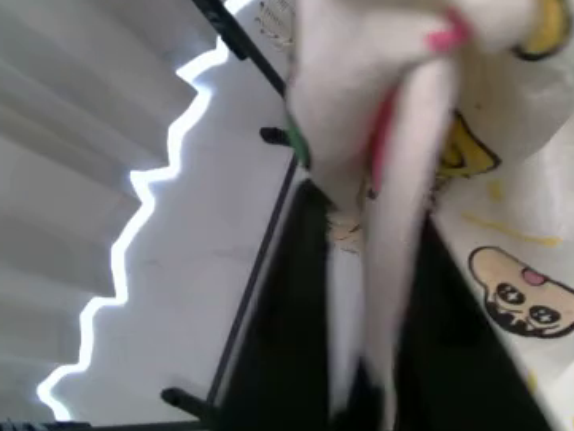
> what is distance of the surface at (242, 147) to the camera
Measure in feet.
4.5 ft
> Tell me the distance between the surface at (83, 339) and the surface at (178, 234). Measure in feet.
1.2 ft
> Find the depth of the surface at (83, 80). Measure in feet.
4.3 ft
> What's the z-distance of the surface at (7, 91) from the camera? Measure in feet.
3.8 ft
